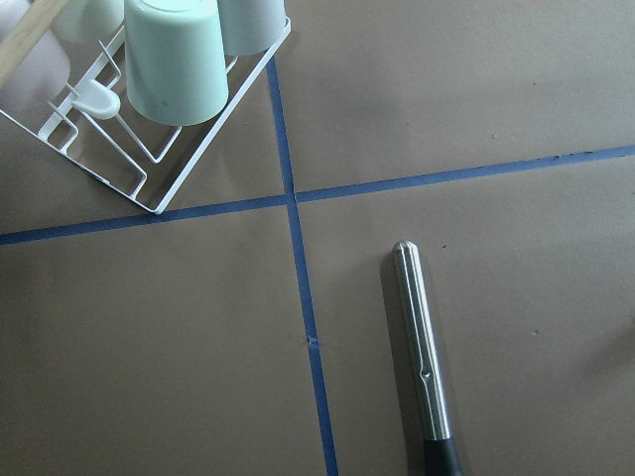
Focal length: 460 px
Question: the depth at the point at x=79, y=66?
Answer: 440 millimetres

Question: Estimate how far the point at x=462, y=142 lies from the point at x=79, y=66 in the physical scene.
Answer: 376 millimetres

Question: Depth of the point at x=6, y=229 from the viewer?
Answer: 418 millimetres

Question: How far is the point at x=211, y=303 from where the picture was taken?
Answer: 418 millimetres

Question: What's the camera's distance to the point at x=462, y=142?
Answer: 451 millimetres

